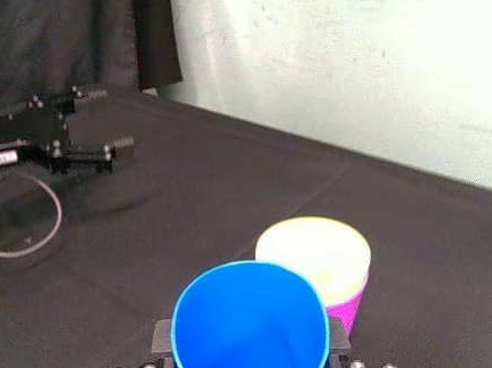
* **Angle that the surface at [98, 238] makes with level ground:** 0°
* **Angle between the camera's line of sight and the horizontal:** 30°
